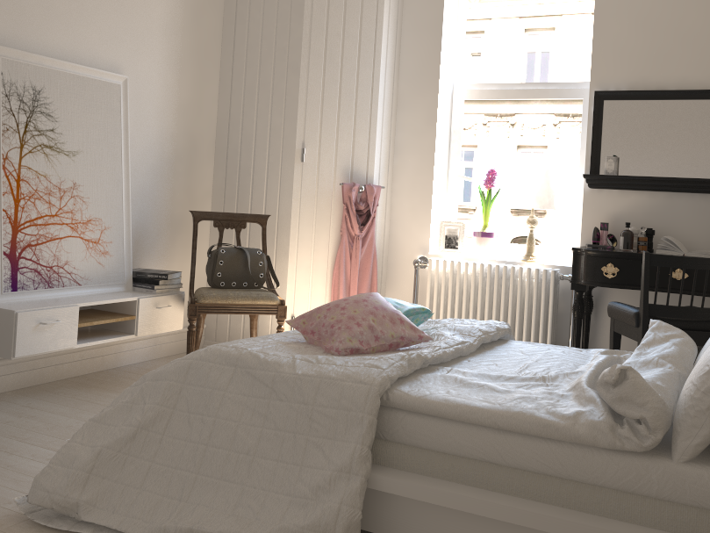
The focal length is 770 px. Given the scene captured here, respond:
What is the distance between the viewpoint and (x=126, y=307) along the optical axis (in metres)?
4.03

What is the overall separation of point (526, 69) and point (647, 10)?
33.8 inches

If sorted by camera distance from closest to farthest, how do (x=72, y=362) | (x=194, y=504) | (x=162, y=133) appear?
(x=194, y=504) < (x=72, y=362) < (x=162, y=133)

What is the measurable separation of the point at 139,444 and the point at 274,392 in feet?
1.48

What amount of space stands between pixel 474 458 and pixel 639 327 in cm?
172

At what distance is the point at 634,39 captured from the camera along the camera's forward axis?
436 cm

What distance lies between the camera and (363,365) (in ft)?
7.41

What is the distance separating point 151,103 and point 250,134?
0.68 meters

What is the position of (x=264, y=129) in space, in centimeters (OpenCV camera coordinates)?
(-56, -85, 477)

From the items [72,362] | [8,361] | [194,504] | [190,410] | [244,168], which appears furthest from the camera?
[244,168]

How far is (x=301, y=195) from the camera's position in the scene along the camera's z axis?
15.5 ft

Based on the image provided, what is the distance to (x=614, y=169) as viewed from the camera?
4405 millimetres

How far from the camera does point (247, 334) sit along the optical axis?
4.89 metres

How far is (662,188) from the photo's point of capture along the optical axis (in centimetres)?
431

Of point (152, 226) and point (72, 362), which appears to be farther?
point (152, 226)

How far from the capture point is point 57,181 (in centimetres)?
375

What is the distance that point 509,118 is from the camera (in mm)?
4974

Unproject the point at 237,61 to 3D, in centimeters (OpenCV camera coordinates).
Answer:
(-75, -131, 484)

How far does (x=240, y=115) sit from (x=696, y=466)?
3657 mm

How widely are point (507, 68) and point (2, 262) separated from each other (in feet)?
10.7

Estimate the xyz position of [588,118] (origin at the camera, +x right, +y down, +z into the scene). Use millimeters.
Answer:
(1377, -868, 4504)

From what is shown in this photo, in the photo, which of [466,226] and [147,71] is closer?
[147,71]

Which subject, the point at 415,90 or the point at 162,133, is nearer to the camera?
the point at 162,133
